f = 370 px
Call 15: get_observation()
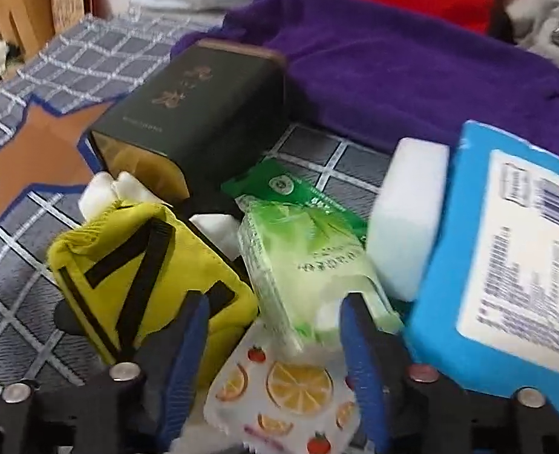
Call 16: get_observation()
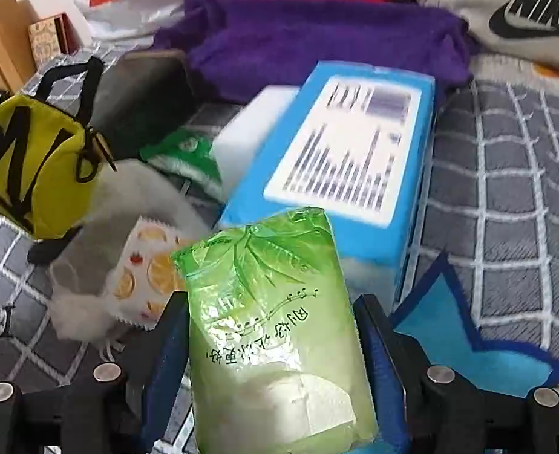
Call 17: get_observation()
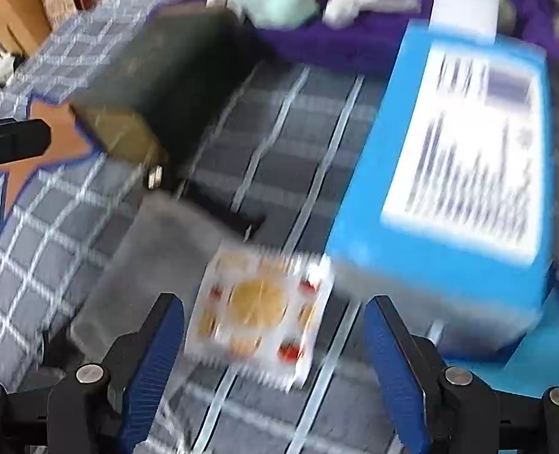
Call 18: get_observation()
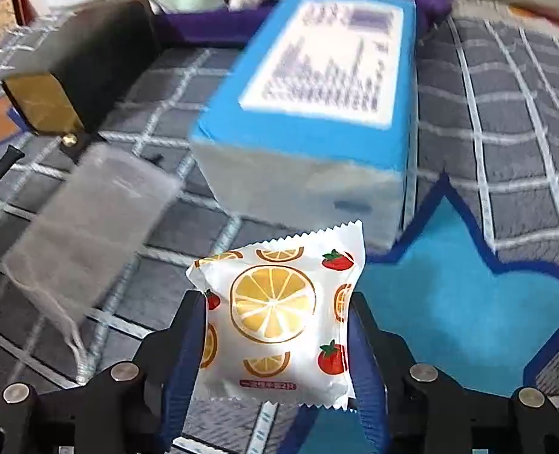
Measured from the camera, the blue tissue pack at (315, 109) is 14.4 cm away.
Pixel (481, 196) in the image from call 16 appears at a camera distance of 23.0 cm.
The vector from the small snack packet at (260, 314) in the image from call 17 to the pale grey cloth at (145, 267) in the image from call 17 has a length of 8.2 cm.
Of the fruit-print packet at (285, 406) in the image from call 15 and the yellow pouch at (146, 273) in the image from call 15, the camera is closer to the fruit-print packet.
